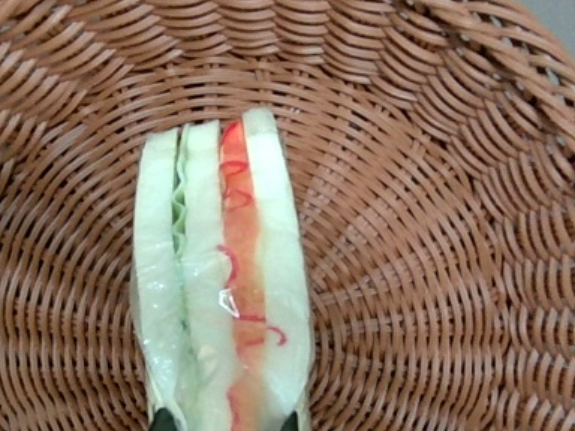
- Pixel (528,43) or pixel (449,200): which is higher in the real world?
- pixel (528,43)
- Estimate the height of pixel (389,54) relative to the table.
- 0.033 m
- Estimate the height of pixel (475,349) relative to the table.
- 0.016 m
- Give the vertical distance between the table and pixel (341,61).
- 0.020 m
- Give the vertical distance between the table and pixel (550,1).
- 0.000 m
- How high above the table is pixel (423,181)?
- 0.016 m
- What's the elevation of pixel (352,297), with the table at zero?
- 0.016 m
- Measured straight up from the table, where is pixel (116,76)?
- 0.016 m
